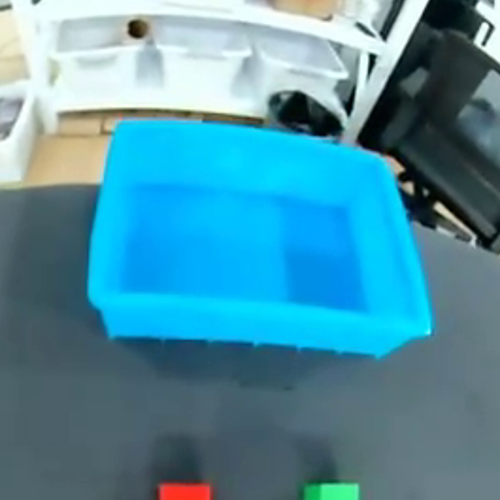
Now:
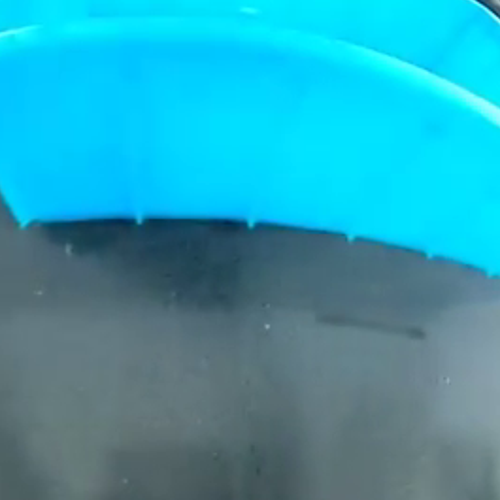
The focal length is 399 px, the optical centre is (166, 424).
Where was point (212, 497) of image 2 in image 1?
[191, 456]
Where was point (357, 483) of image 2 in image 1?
[253, 454]
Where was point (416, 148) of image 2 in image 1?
[274, 321]
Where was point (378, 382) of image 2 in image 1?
[264, 412]
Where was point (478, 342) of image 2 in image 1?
[327, 392]
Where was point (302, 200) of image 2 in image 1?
[233, 336]
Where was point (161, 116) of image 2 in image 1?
[177, 317]
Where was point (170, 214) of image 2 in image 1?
[178, 339]
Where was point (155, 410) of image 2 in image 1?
[170, 422]
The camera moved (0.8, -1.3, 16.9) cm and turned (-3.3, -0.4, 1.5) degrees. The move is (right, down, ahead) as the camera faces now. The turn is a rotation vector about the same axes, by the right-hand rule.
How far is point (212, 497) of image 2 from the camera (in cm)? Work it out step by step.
Match in image 1: (191, 456)
Lens distortion: small
Corrected for the turn = (191, 456) rotated by (3.3, 0.4, -1.5) degrees = (194, 432)
Shift in y = 432 - 497 = -65 px
Pixels from centre = 432 - 424 = 8 px
Depth = (focal length * move down - pixels from centre * move ahead) / shift = (399 * (-1.3) - 8 * 16.9) / (-65) = (-518.7 - 135.2) / (-65) = -653.9 / (-65) = 10.1 cm
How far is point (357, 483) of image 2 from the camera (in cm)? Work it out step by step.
Match in image 1: (253, 454)
Lens distortion: too large to triangulate
Depth ≈ 10.5 cm
